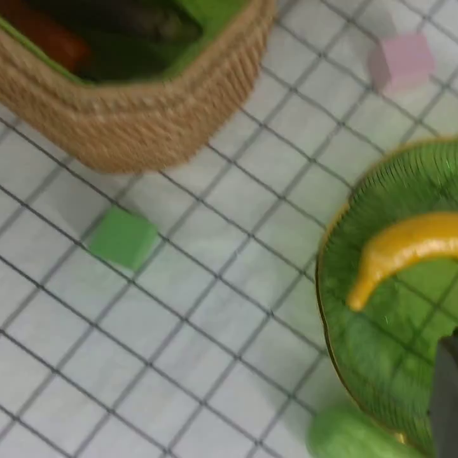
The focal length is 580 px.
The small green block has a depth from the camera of 0.387 metres.
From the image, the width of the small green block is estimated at 0.038 metres.
